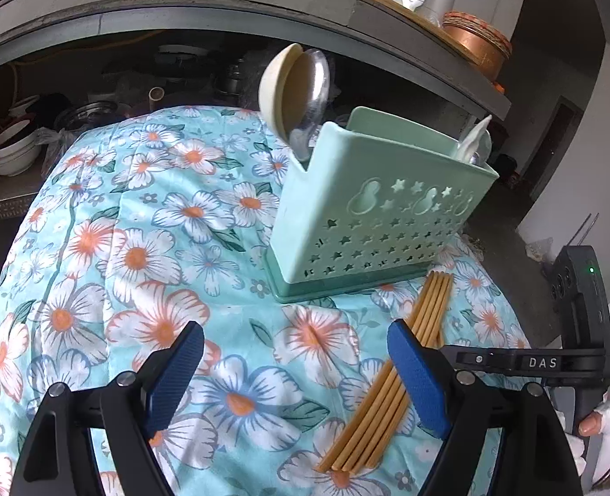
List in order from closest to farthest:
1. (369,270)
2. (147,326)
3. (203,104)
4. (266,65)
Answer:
(147,326) < (369,270) < (266,65) < (203,104)

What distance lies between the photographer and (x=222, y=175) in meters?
0.284

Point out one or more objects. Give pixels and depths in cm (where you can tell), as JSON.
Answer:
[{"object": "mint-green utensil holder", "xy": [365, 220], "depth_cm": 17.3}, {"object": "cream spoon", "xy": [281, 88], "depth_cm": 12.5}, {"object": "metal spoon", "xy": [317, 92], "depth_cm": 13.2}, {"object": "floral cloth", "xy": [154, 247], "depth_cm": 18.2}, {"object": "grey shelf", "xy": [206, 13]}, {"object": "white spoon", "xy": [473, 143], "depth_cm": 19.9}]

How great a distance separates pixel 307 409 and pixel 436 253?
208 mm

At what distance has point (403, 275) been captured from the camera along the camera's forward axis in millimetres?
268

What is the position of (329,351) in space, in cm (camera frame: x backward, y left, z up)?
(-18.5, -1.8, -7.4)

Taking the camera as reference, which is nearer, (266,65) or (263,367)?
(263,367)

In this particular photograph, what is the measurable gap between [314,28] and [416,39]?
0.635 feet

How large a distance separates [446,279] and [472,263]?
76mm

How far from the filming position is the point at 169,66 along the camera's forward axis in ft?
1.779

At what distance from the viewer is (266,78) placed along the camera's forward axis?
12.7cm

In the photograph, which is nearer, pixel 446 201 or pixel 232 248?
pixel 446 201

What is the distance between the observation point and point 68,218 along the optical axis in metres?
0.179

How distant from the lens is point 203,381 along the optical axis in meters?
0.140

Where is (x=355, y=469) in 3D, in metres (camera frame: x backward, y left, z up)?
(-0.124, -0.033, -0.137)

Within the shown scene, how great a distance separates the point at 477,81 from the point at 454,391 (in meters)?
0.704

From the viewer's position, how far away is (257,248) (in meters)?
0.240

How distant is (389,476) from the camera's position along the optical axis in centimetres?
12.4
